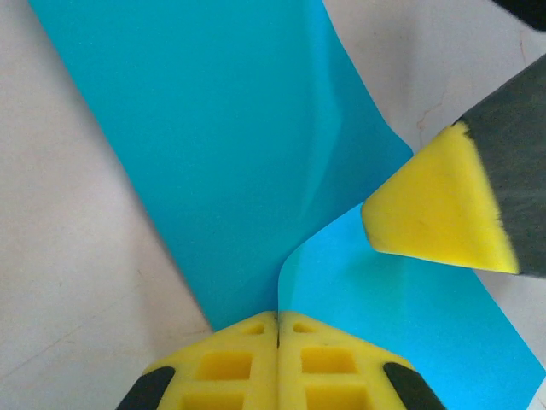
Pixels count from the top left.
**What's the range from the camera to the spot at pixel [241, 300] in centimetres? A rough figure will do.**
approx. 9cm

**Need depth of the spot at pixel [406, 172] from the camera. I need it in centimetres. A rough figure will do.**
approx. 8cm

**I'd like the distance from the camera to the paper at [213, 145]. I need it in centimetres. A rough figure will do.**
approx. 10cm

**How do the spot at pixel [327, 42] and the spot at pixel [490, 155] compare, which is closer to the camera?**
the spot at pixel [490, 155]

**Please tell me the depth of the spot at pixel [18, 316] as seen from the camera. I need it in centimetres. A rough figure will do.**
approx. 7cm

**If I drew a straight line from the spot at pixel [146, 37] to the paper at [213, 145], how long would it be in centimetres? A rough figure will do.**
approx. 4cm

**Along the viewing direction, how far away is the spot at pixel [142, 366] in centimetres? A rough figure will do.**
approx. 8cm

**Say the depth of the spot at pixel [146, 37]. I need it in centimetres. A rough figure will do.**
approx. 10cm

